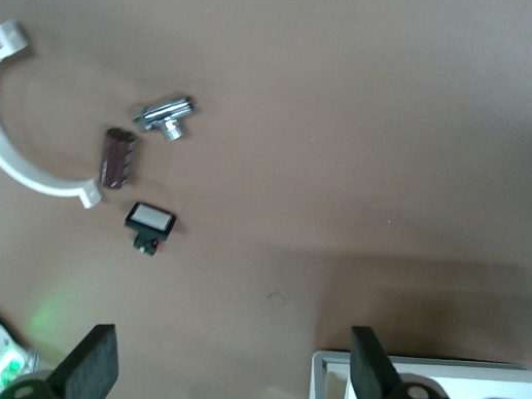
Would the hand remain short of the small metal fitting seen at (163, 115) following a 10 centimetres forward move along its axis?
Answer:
yep
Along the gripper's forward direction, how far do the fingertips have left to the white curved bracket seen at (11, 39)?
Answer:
Still 0.225 metres.
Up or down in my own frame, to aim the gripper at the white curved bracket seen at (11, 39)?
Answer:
For pointing at the white curved bracket seen at (11, 39), the required vertical shift in gripper coordinates is up.
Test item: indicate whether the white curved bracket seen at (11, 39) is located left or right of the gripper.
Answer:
It's left for the white curved bracket seen at (11, 39).
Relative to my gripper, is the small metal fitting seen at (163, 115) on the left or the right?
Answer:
Looks like left.
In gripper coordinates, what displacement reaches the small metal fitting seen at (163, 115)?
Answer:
Measured from the fingertips in gripper coordinates, the small metal fitting seen at (163, 115) lies 0.083 metres left, 0.122 metres up and 0.236 metres forward.
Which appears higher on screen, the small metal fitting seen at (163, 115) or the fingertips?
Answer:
In the image, the small metal fitting seen at (163, 115) appears higher than the fingertips.
